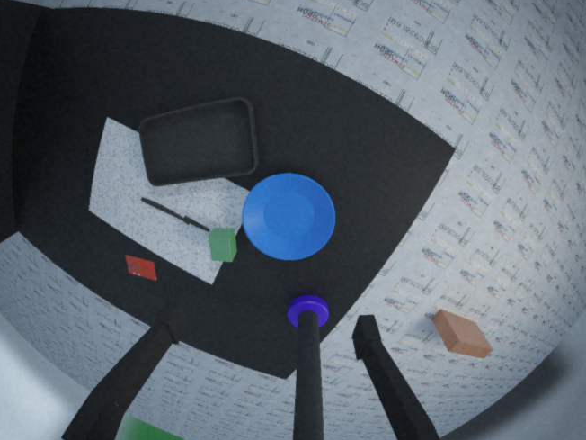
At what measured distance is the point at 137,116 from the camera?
0.379 m

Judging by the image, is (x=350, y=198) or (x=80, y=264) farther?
(x=80, y=264)

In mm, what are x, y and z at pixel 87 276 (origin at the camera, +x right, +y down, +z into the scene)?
(-608, 165, 540)

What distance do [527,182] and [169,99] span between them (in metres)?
1.703

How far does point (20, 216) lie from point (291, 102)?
96.5cm

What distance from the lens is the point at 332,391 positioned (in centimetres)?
169.5

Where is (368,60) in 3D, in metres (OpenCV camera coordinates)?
(0.312, -0.654, 0.837)

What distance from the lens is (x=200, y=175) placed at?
0.417m

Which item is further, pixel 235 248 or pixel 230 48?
pixel 235 248

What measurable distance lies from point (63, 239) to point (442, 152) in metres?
0.966

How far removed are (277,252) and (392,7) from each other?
1.110 metres

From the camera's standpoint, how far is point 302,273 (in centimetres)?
49.3

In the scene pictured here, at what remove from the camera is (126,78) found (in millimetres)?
348

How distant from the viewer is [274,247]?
454mm

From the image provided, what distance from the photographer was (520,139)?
0.890 m

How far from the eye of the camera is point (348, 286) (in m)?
0.504

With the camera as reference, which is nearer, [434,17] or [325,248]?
[325,248]

